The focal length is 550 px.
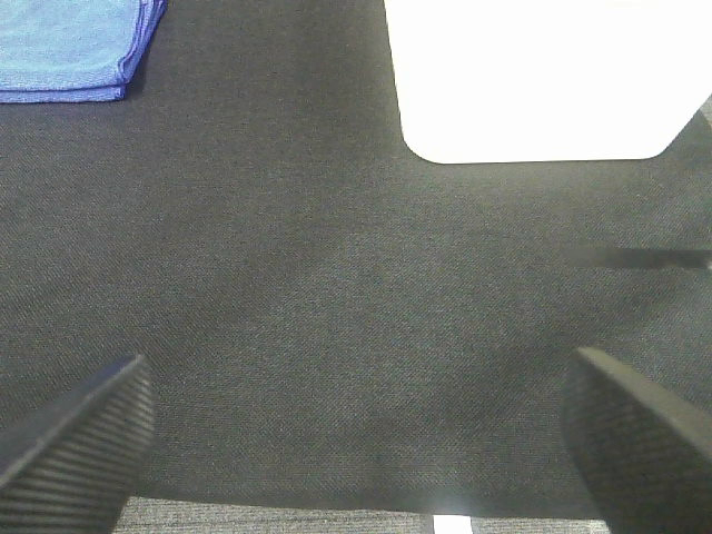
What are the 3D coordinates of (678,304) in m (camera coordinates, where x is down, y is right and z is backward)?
(0.037, 0.212, -0.370)

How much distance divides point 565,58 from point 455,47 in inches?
2.75

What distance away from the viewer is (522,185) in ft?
1.40

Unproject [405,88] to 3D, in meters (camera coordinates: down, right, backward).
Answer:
(-0.109, 0.034, -0.383)

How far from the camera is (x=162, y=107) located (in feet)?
1.54

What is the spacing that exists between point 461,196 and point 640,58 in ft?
0.47

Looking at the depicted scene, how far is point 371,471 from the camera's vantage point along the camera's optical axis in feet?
1.02

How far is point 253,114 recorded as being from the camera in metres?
0.47

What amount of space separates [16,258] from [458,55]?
0.33 meters

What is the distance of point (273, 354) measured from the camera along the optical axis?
13.77 inches

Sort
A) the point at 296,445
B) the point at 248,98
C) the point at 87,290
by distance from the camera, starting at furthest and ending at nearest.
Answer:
1. the point at 248,98
2. the point at 87,290
3. the point at 296,445

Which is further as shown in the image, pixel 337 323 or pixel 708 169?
pixel 708 169

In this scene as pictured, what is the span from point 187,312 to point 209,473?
0.340 ft

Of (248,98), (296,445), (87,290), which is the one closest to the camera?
(296,445)

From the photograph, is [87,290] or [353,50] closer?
[87,290]

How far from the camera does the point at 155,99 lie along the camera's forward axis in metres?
0.48

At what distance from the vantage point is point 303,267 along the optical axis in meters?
0.39

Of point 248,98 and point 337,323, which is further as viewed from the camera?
point 248,98

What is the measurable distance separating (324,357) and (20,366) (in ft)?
0.61

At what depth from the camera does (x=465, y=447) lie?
0.32m

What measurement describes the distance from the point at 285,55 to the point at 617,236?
321mm

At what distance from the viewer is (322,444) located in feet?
1.05

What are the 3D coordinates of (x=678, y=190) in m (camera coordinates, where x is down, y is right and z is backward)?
(-0.043, 0.242, -0.422)
